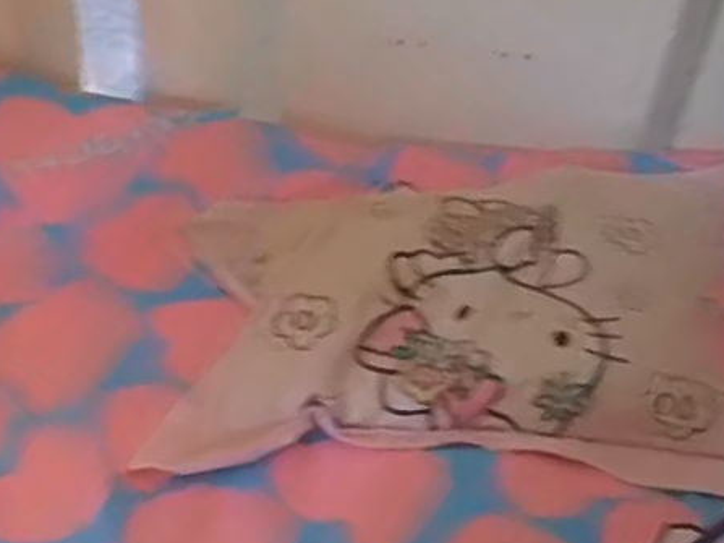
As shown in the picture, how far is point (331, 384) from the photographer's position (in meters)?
0.745

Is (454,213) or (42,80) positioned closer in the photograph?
(454,213)

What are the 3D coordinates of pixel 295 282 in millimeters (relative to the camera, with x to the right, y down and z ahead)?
(-51, 9, 793)

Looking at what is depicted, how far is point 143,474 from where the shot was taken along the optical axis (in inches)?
27.65

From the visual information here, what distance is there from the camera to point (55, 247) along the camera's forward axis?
33.56 inches

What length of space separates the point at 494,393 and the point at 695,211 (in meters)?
0.302

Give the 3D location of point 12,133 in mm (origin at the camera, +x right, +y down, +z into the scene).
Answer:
(-307, -121, 910)

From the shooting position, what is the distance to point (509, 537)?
27.44 inches

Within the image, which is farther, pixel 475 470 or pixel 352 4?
pixel 352 4

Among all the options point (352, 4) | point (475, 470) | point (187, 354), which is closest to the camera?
point (475, 470)

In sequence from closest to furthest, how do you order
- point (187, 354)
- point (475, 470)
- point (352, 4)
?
point (475, 470), point (187, 354), point (352, 4)

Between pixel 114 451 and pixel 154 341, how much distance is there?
99mm

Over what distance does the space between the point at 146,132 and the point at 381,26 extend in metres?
0.242

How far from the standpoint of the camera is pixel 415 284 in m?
0.799

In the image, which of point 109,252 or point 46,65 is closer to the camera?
point 109,252

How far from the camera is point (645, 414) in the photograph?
0.758 meters

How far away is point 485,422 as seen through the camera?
75.6 centimetres

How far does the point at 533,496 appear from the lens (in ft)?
2.366

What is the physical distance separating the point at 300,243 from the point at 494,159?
247 millimetres

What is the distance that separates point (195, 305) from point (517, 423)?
0.892 feet

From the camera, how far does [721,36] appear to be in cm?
96.4

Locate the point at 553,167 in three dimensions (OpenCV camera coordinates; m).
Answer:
(0.178, -0.097, 0.959)

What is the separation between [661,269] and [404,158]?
10.11 inches
